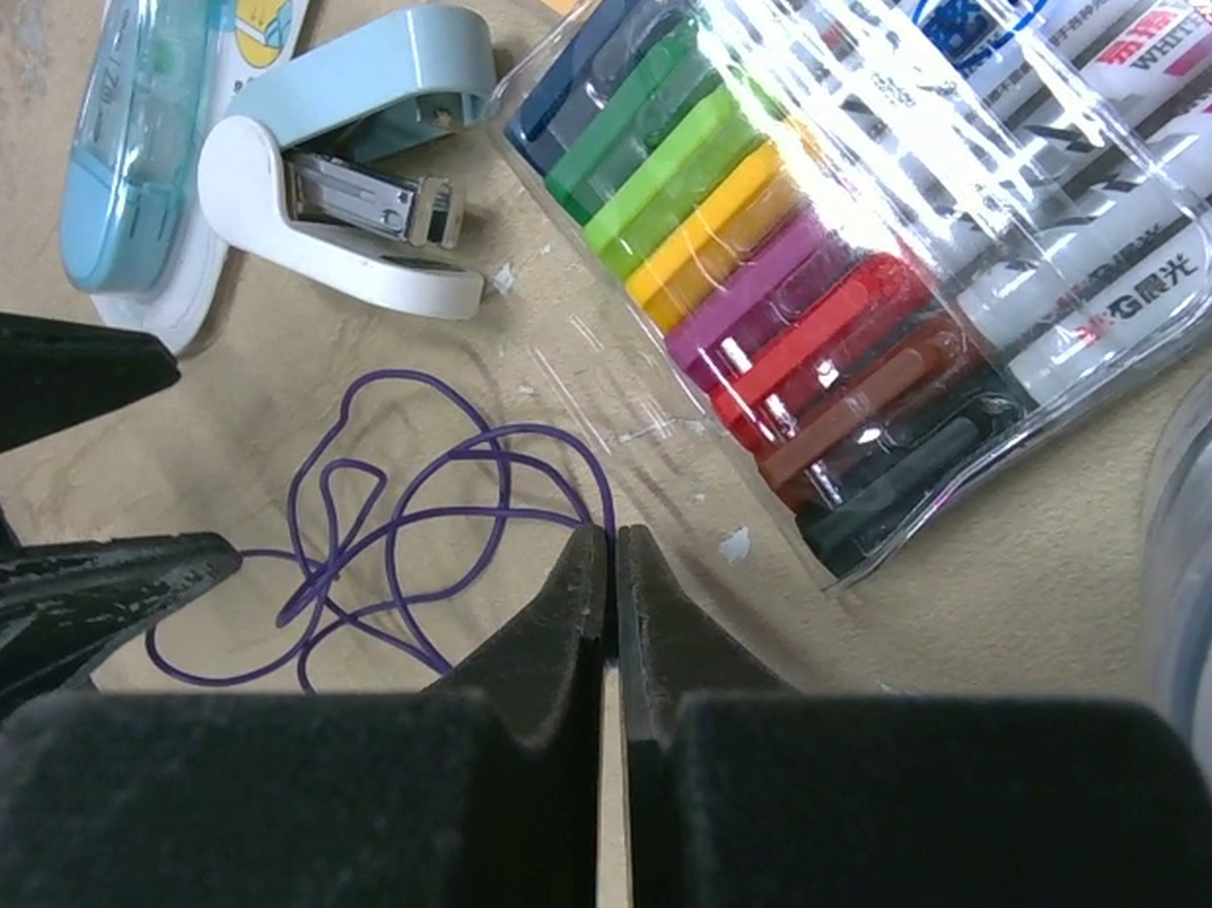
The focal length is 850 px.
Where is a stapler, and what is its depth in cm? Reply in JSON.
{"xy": [388, 87], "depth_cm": 15.1}
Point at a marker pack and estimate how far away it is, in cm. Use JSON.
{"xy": [931, 184], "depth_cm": 11.8}
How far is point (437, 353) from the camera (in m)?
0.185
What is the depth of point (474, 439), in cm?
18.3
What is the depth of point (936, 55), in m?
0.115
